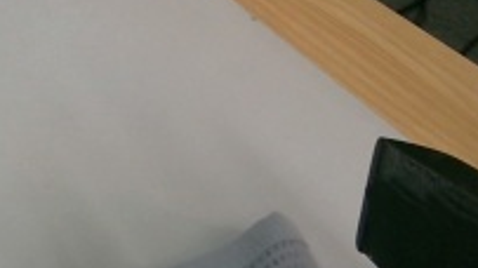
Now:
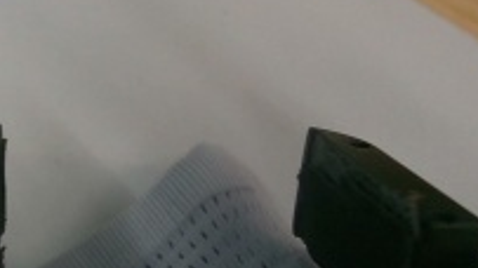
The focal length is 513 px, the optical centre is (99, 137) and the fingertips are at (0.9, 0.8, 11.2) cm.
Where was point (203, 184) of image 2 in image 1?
[275, 234]
